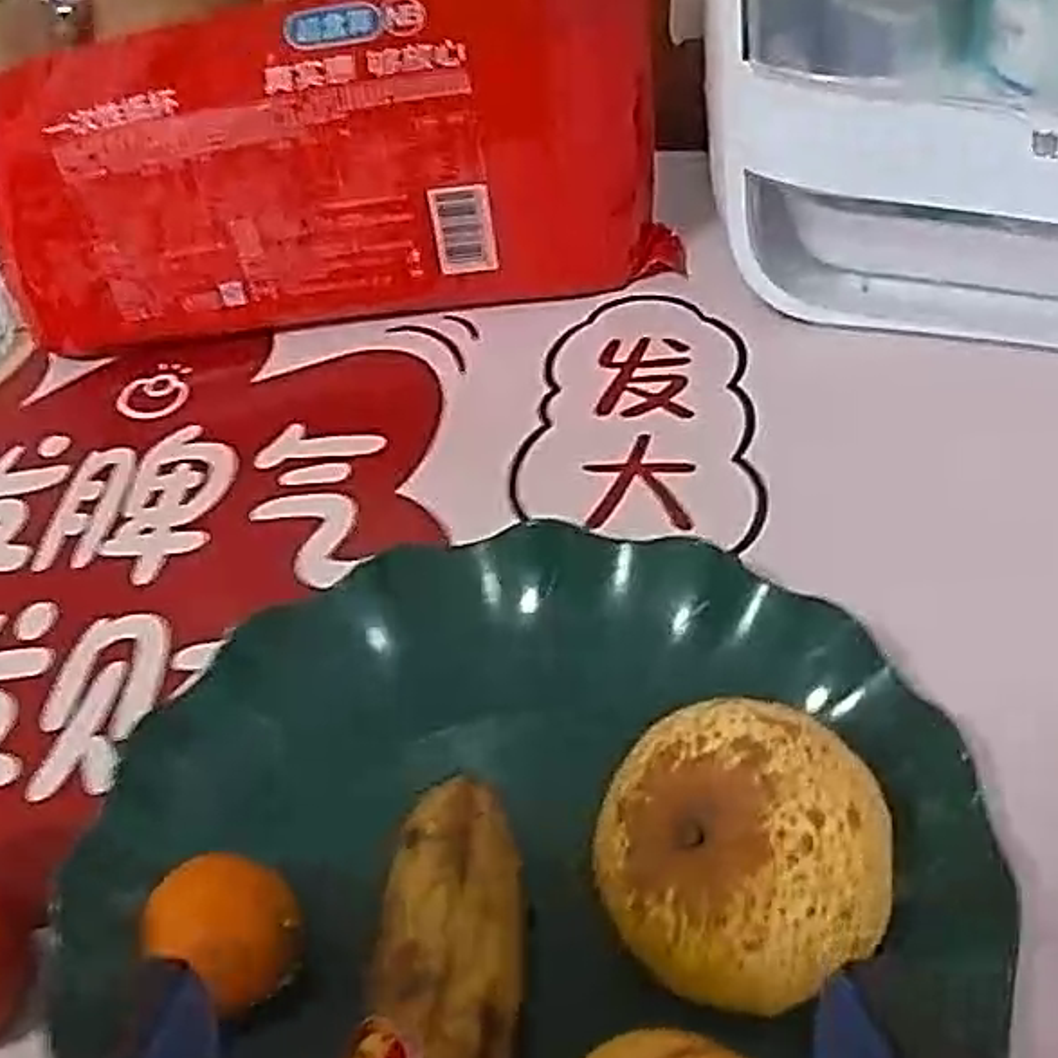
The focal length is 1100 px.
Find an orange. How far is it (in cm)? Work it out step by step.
Position in the image: (224, 912)
Edge pixels: (164, 878), (290, 974)
Span in pixels = √((290 − 164)² + (974 − 878)²) = 158 px
Physical span ≈ 3.9 cm
Depth = focal length × physical span / span in pixels = 1100 × 3.9 / 158 = 27.2 cm
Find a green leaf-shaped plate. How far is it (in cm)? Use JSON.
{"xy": [525, 653], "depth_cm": 31.7}
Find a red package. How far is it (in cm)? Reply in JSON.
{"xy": [415, 139], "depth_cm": 37.4}
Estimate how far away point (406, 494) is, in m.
0.385
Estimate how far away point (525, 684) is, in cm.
31.4
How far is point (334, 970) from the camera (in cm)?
27.3
